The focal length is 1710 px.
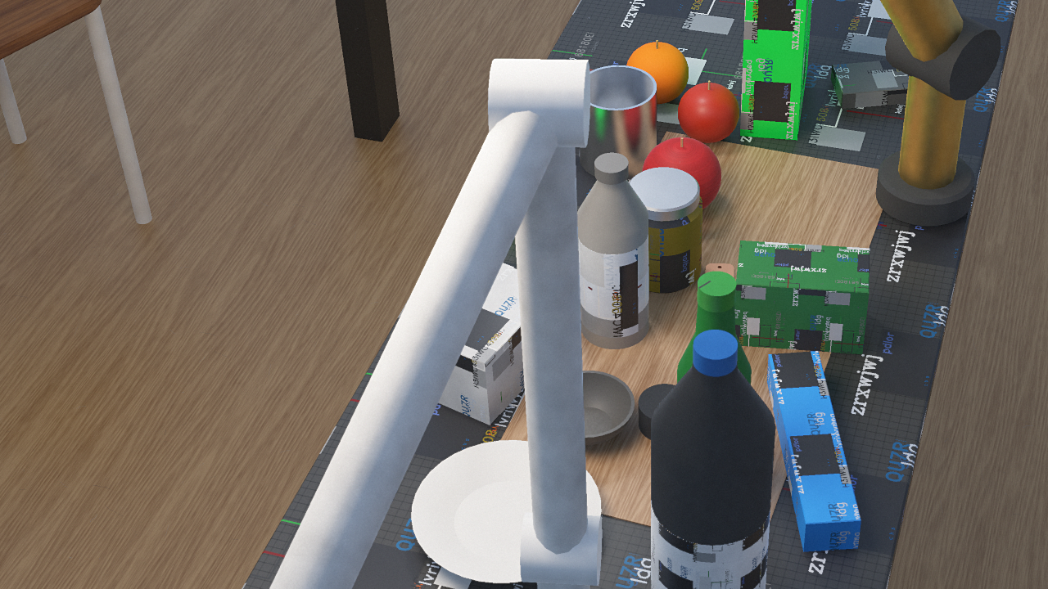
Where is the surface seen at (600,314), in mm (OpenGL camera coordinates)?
(71, -19, -1590)

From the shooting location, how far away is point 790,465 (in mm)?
1458

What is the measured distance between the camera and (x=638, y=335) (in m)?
1.614

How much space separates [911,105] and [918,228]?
0.437 ft

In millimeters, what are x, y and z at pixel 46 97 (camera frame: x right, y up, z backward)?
(-922, 380, -3304)

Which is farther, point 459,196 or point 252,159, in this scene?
point 252,159

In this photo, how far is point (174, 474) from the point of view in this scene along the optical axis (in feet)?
8.295

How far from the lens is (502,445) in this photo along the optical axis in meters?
1.503

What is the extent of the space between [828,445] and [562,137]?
54.8 centimetres

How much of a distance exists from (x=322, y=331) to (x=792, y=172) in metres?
1.136

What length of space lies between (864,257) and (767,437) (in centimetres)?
43.4

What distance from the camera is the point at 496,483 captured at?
1.488 metres

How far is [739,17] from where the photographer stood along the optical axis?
204.6 centimetres

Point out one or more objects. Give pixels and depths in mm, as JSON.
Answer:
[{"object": "plate", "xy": [480, 510], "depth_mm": 1465}, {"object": "bottle", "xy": [613, 258], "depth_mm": 1542}]

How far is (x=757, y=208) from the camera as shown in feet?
5.793

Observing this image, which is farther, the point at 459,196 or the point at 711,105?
the point at 711,105

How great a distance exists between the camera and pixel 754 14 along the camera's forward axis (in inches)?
69.32

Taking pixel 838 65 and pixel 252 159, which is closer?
pixel 838 65
